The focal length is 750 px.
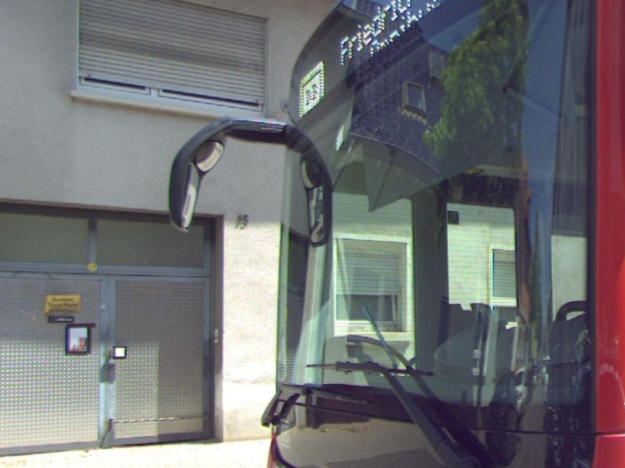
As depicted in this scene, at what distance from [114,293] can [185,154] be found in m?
1.84

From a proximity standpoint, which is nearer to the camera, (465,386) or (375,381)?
(375,381)

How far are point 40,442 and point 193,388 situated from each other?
1774 millimetres

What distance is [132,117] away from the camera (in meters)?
9.57

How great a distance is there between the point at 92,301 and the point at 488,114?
7.44 metres

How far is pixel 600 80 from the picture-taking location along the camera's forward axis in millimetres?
2319

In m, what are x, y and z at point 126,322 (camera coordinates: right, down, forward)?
(-2.20, 1.06, 9.66)

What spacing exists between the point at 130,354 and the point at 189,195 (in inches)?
78.6

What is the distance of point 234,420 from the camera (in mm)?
9615

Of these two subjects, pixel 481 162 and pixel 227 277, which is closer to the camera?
pixel 481 162

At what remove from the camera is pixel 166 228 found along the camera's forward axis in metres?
9.99

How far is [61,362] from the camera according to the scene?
9.36 meters

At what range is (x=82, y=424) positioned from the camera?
9363mm

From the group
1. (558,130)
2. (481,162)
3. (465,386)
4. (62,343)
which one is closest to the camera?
(558,130)

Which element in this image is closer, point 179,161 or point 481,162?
point 481,162

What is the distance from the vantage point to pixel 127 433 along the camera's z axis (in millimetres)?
9527

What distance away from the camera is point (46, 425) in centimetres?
925

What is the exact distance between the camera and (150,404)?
964cm

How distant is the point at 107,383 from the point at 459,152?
738 centimetres

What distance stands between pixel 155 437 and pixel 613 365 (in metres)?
8.43

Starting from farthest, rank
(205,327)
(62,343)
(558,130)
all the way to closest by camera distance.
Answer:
(205,327)
(62,343)
(558,130)

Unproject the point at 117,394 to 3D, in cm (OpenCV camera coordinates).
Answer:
(-229, 188, 955)

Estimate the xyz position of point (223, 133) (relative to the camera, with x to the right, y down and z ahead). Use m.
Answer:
(-1.05, -1.19, 9.93)
